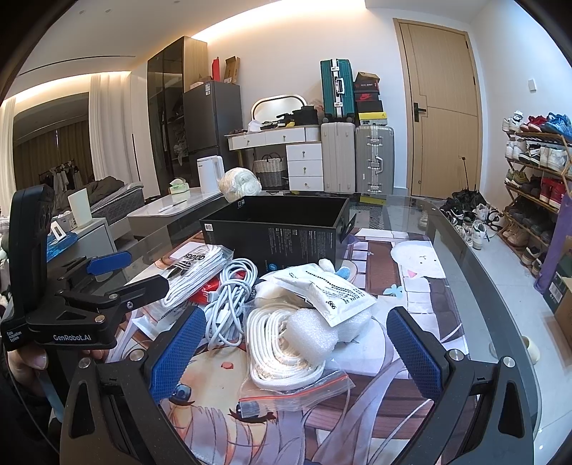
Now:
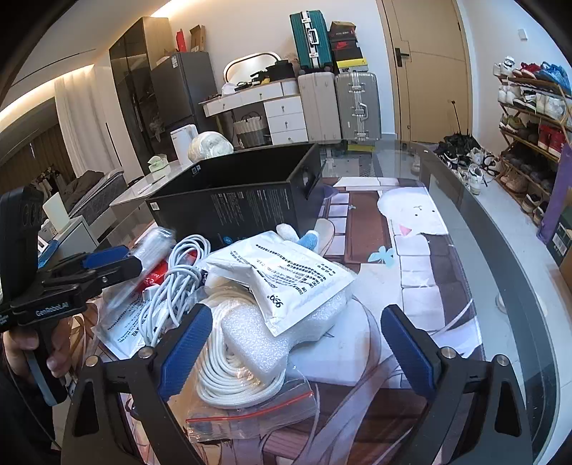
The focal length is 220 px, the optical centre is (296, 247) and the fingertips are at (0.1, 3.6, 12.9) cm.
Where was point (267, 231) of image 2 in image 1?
[310, 263]
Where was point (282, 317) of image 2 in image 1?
[335, 315]
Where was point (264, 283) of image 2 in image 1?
[322, 293]
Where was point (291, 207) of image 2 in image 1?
[333, 247]
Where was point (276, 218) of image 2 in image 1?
[319, 254]
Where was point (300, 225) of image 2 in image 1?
[336, 261]
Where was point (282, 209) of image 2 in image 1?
[325, 247]
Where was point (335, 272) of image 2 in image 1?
[364, 295]
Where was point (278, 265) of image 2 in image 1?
[325, 286]
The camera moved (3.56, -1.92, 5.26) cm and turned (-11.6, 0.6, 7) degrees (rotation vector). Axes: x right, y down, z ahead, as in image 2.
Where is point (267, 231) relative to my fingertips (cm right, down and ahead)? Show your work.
Same point in image 1: (310, 263)
Lens distortion: small
Corrected for the turn = (310, 263) rotated by (11.6, -0.6, -7) degrees = (307, 217)
Parallax in x = 307 - 267 = 40 px
Pixels from centre = 307 - 296 = 11 px
Depth = (focal length * move right - pixels from centre * move ahead) / parallax = (220 * 3.56 - 11 * 5.26) / 40 = (783.2 - 57.86) / 40 = 725.34 / 40 = 18.1 cm
Right of the camera = (x - centre x) * depth / focal length = (267 - 296) * 18.1 / 220 = -2.4 cm
Down from the camera = (y - centre y) * depth / focal length = (231 - 247) * 18.1 / 220 = -1.3 cm
From the fingertips = (right, down, depth) - fingertips = (-2.4, -1.3, 18.1) - (0.1, 3.6, 12.9) = (-2.5, -4.9, 5.2) cm
Between the fingers? no
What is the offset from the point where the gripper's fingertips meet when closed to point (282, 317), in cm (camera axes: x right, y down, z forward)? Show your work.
Same point in image 1: (335, 315)
Lens distortion: too large to triangulate
Depth by eye ≈ 9.8 cm
Right of the camera = (x - centre x) * depth / focal length = (282 - 296) * 9.8 / 220 = -0.6 cm
Down from the camera = (y - centre y) * depth / focal length = (317 - 247) * 9.8 / 220 = 3.1 cm
From the fingertips = (right, down, depth) - fingertips = (-0.6, 3.1, 9.8) - (0.1, 3.6, 12.9) = (-0.7, -0.5, -3.1) cm
Between the fingers? maybe
